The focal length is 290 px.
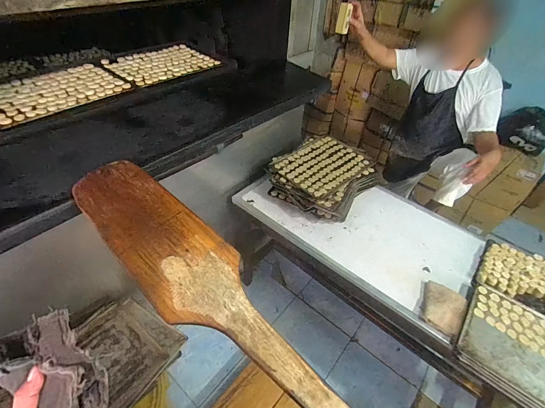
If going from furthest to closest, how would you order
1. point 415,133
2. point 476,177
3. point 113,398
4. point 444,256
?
point 415,133
point 476,177
point 444,256
point 113,398

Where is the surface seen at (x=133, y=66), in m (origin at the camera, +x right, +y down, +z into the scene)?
(-0.615, -0.610, 1.278)

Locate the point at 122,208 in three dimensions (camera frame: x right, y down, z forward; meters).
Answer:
(-0.314, 0.010, 0.608)

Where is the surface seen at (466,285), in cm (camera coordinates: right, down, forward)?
(75.5, 31.9, 112.7)

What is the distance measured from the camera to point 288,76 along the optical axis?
1335 mm

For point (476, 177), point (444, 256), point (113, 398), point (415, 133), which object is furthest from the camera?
point (415, 133)

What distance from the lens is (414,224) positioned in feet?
4.460

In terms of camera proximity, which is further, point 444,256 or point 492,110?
point 492,110

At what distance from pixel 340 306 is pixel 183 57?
1660 mm

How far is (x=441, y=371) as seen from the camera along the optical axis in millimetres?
1486

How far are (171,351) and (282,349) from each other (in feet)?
2.268

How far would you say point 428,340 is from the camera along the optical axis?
3.546 feet

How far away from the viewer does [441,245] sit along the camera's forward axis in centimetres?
126.9

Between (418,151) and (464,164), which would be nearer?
(464,164)

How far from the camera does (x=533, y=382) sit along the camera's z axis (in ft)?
2.824

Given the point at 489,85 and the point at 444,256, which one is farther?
the point at 489,85

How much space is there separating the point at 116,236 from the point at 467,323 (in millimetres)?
1100

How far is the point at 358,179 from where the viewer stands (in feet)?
4.566

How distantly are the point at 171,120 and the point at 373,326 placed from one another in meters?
1.571

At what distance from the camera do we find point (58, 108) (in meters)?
0.973

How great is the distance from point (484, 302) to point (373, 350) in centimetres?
82.4

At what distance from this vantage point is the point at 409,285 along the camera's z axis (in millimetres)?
1124

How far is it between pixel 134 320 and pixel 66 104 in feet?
2.700
